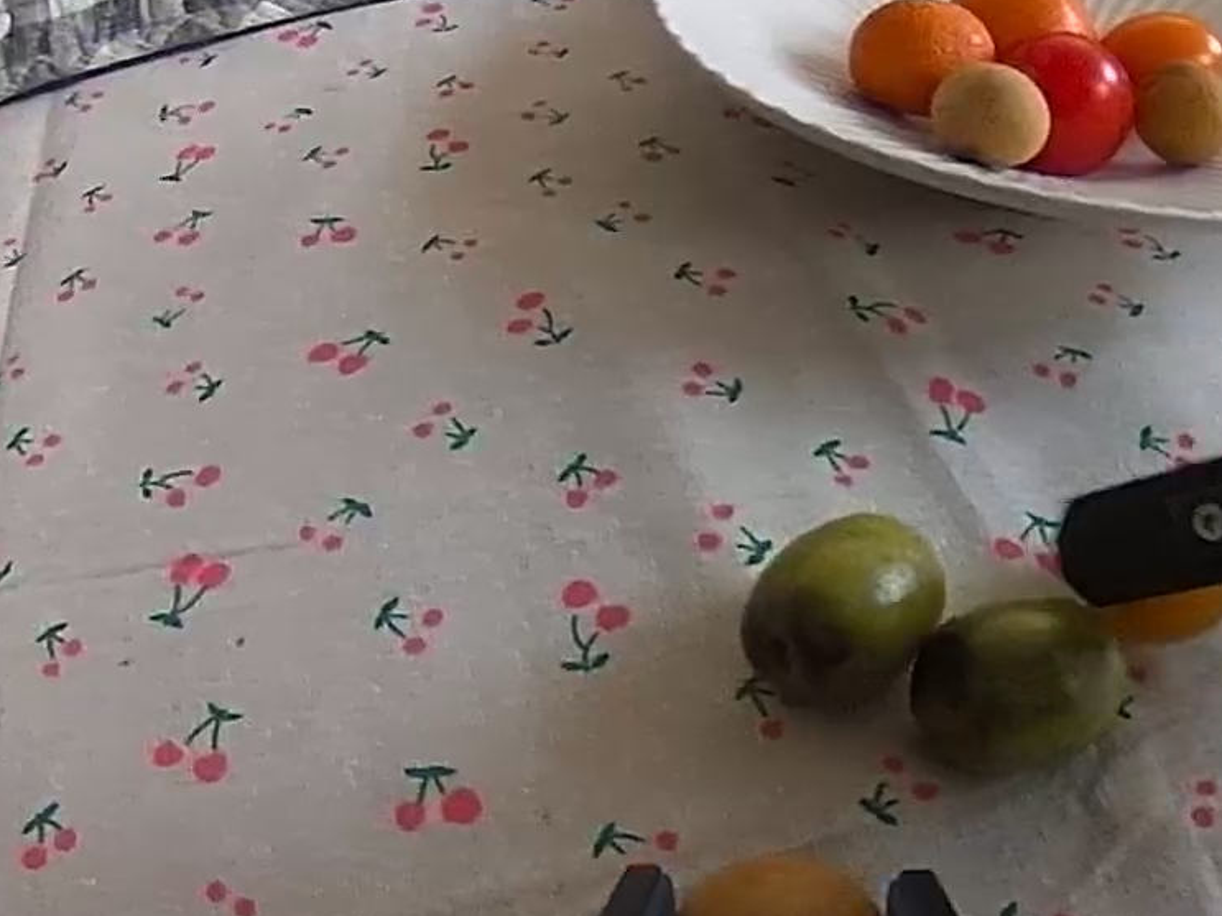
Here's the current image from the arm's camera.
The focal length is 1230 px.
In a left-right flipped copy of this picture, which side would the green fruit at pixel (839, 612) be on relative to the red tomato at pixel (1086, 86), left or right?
right
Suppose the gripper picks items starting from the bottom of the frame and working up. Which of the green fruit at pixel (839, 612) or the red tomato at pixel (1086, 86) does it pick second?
the red tomato
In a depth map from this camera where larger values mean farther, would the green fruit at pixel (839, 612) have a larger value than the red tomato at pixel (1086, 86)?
no
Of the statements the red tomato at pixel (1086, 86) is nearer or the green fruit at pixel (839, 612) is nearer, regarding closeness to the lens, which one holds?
the green fruit is nearer
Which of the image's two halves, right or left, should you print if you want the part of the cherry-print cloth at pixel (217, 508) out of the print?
right
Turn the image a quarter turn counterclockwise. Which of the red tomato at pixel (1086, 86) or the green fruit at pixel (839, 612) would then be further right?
the green fruit
